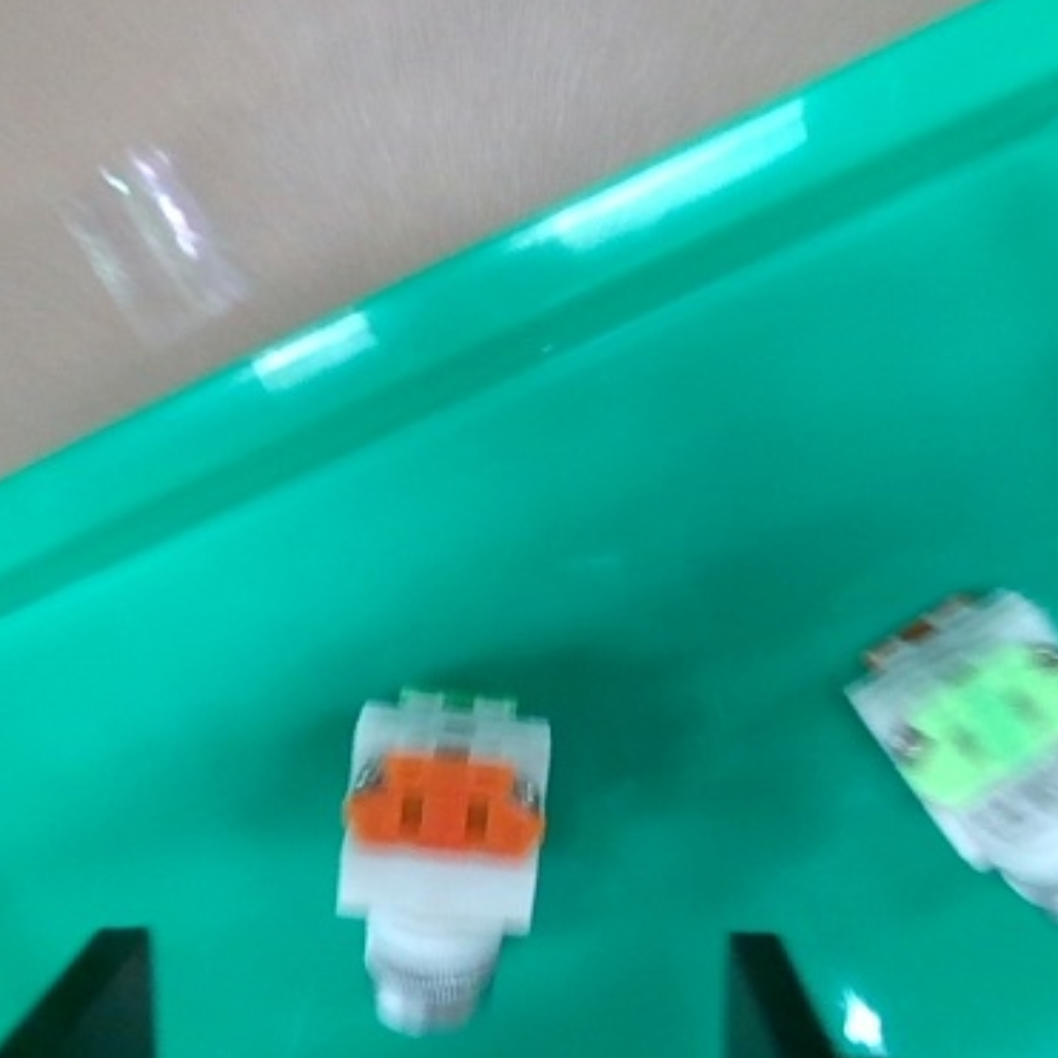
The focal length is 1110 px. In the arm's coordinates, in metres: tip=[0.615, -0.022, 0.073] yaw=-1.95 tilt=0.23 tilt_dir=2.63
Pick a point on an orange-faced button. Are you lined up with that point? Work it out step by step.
Orange-faced button: at (440, 845)
Where the gripper would land: (458, 840)
Error right in the image ≈ -0.003 m
Error up in the image ≈ -0.001 m
Image right, in the arm's axes = (cos(yaw), sin(yaw)) = (cos(-1.95), sin(-1.95)) = (-0.370, -0.929)
Image up, in the arm's axes = (-sin(yaw), cos(yaw)) = (0.929, -0.370)
Move = error right · image right + error up · image up = -0.003 · (-0.370, -0.929) + (-0.001) · (0.929, -0.370) = (0.000, 0.003) m
Goal = tip + move = (0.615, -0.022) + (0.000, 0.003) = (0.615, -0.019) m
Distance to move = √(0.000² + 0.003²) = 0.003 m
Lined up (within 0.02 m)? 0.003 < 0.02, so yes
